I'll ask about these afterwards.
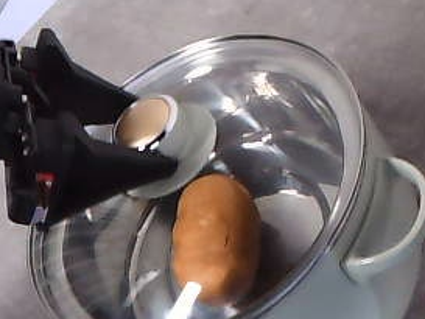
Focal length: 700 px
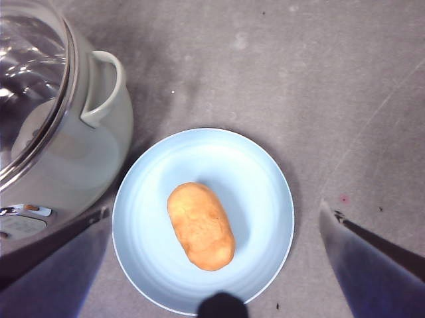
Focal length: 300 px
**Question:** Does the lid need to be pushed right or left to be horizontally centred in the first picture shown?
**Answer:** Left

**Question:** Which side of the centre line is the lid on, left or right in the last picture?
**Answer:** Left

